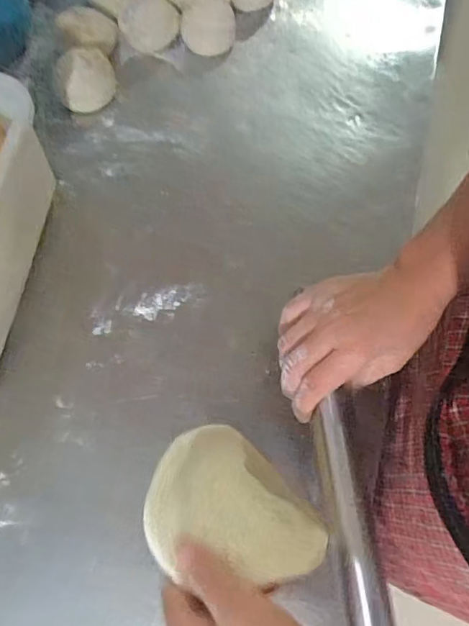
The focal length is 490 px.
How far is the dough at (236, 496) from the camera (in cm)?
34.4
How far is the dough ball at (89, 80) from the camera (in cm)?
50.7
